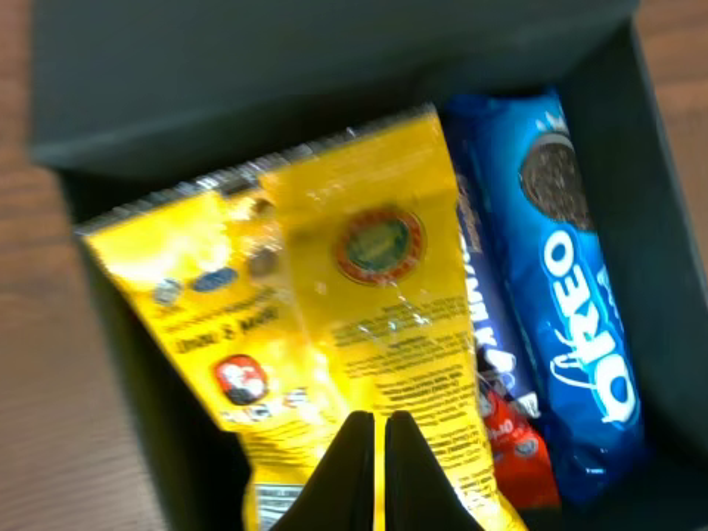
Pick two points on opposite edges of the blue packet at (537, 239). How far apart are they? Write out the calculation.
Physical span ≈ 16.9 cm
Edge pixels: (497, 99), (607, 485)
Span in the image = √((607 − 497)² + (485 − 99)²) = 401 px
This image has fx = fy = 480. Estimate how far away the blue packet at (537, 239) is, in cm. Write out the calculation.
Depth = focal length × physical span / span in the image = 480 × 16.9 / 401 = 20.2 cm
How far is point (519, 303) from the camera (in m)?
0.205
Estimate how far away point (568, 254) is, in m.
0.196
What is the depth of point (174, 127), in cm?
14.9
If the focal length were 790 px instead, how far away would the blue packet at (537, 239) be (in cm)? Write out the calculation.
Depth = focal length × physical span / span in the image = 790 × 16.9 / 401 = 33.3 cm
